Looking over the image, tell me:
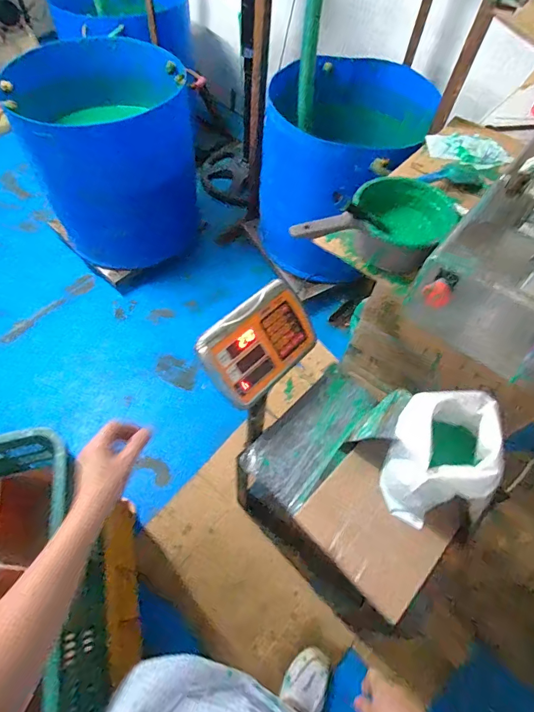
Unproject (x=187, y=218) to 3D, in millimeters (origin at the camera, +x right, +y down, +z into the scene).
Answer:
(-346, -598, 1655)

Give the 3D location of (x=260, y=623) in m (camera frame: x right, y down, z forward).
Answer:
(-0.019, 0.703, 1.100)

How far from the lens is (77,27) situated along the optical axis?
137.8 cm

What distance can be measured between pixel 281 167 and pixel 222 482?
42.37 inches

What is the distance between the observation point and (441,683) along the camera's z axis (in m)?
1.067

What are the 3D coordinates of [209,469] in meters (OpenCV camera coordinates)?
(-0.179, 0.348, 1.250)

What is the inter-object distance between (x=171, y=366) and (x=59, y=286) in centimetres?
67.1

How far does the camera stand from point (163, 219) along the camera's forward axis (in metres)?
1.610

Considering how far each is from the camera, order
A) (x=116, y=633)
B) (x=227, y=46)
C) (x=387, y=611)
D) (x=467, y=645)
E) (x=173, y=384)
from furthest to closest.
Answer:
(x=227, y=46) → (x=173, y=384) → (x=467, y=645) → (x=116, y=633) → (x=387, y=611)

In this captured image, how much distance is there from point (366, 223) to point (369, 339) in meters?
0.448

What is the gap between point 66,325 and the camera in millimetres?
1512

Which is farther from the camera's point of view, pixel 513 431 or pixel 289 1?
pixel 289 1

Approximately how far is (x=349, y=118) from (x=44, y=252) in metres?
1.401

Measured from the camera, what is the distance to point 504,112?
1.083 m

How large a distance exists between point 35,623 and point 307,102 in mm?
1330

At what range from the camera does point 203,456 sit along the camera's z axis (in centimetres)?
134.0

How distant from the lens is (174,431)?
1.330 meters

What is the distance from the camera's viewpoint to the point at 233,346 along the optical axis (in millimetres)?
729

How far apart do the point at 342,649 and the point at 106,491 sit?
3.097 feet

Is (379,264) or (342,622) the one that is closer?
(379,264)

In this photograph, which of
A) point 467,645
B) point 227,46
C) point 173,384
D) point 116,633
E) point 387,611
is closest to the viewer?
point 387,611

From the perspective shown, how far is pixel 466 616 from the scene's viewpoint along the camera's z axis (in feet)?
3.711

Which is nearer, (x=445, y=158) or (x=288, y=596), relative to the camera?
(x=445, y=158)
